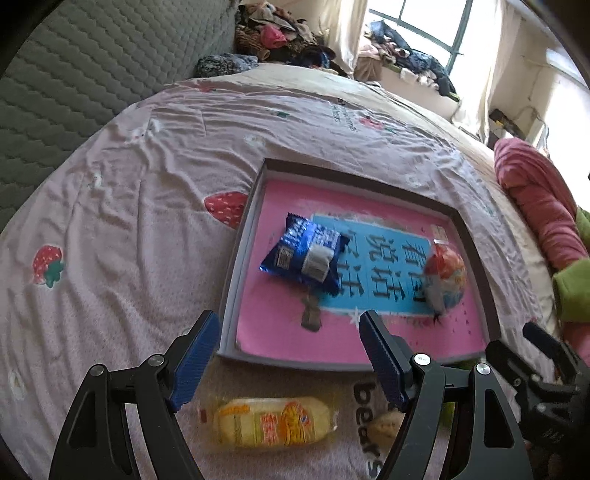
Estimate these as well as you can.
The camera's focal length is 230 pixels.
range the point at column 213, row 331 to the point at column 231, row 345 (m) ... 0.059
closer to viewer the point at column 409, row 364 vs the point at column 279, row 278 ... point at column 409, row 364
shallower of the point at column 213, row 331 and the point at column 231, row 345 ... point at column 213, row 331
